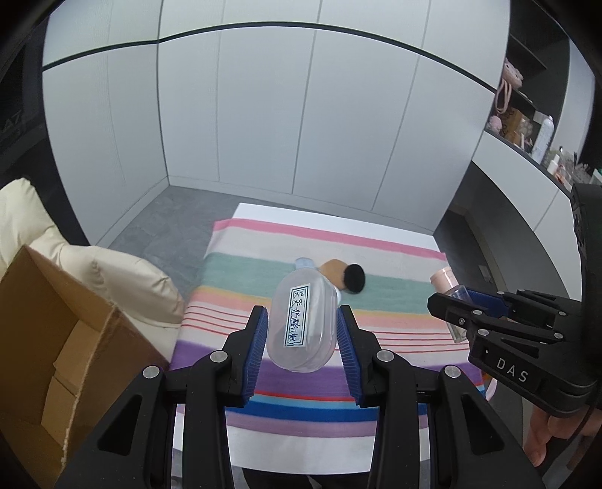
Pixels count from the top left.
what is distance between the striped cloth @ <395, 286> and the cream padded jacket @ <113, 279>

0.541 metres.

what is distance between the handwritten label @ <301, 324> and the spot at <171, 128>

1.502 metres.

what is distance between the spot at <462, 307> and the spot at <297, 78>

1.114 metres.

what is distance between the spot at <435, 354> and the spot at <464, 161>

1.076 metres.

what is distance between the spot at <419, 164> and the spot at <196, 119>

1.241 metres.

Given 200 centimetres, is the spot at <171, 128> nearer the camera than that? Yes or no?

Yes.

